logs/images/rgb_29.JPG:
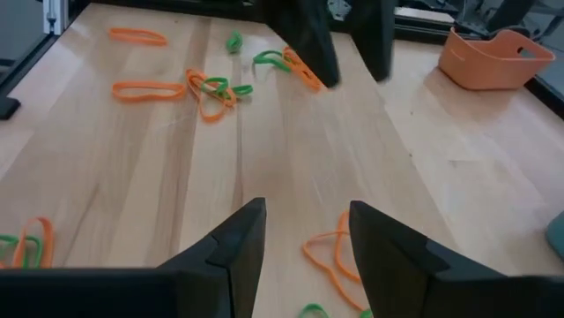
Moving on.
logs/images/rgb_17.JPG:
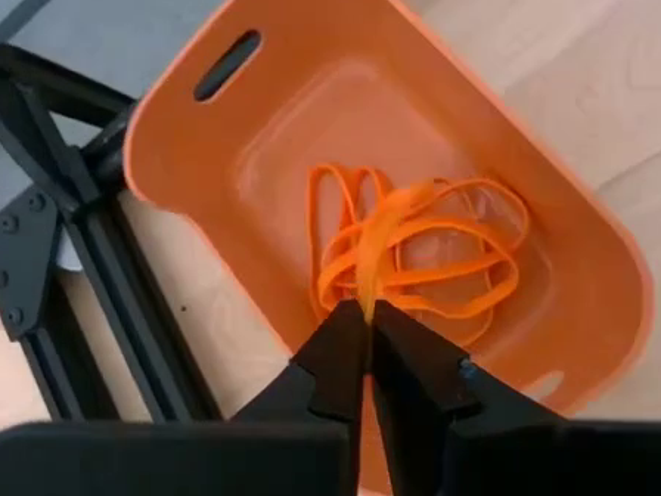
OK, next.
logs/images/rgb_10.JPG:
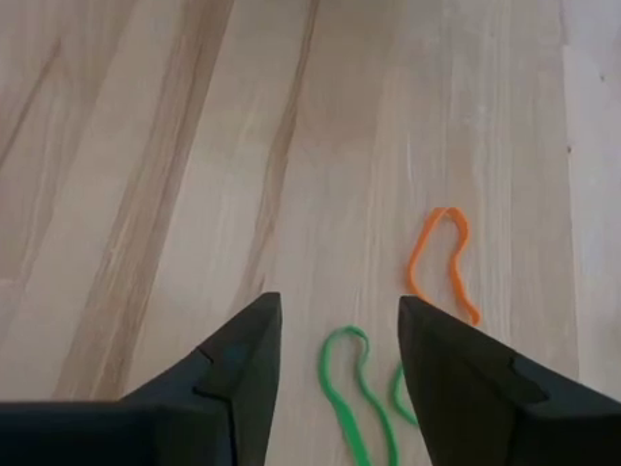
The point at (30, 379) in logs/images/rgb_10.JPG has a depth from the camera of 16cm.
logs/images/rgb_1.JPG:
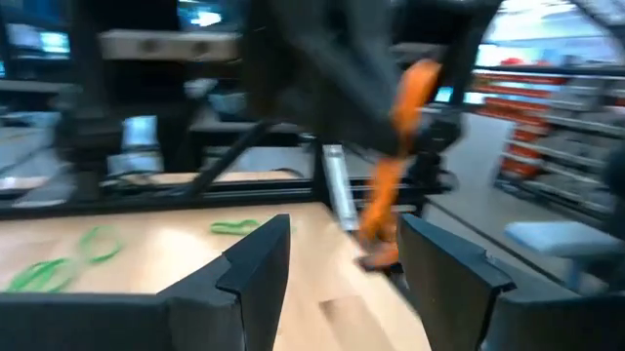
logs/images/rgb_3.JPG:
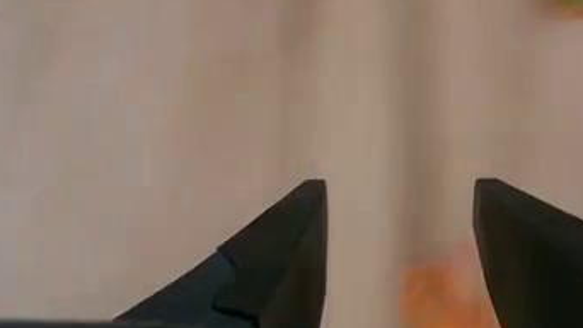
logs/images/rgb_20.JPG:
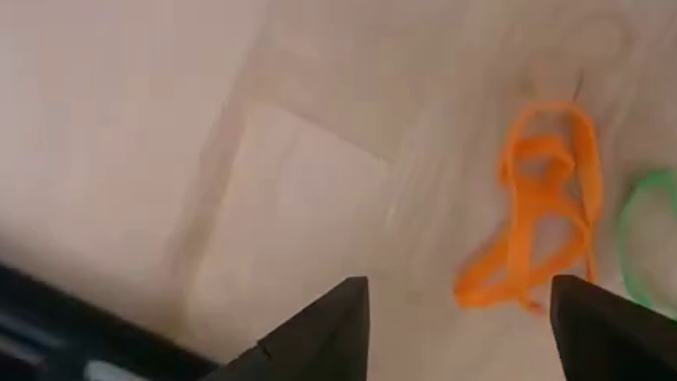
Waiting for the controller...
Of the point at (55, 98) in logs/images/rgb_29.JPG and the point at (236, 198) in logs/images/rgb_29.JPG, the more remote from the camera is the point at (55, 98) in logs/images/rgb_29.JPG.
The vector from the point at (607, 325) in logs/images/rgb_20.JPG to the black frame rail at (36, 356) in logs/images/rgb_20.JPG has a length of 22cm.
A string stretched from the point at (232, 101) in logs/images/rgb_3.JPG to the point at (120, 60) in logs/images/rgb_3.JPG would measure 5cm.
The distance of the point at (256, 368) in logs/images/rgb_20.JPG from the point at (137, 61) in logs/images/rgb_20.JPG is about 13cm.
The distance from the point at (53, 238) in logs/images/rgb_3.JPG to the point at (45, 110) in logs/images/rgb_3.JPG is 5cm.
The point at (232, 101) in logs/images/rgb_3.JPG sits 23cm from the camera.
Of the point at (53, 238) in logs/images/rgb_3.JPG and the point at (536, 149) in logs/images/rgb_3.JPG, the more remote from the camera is the point at (536, 149) in logs/images/rgb_3.JPG.
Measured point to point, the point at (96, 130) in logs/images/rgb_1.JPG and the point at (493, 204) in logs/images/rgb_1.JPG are 308cm apart.
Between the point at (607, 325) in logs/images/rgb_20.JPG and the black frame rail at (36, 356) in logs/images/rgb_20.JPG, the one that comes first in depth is the point at (607, 325) in logs/images/rgb_20.JPG.
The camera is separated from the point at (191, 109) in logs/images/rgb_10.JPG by 21cm.
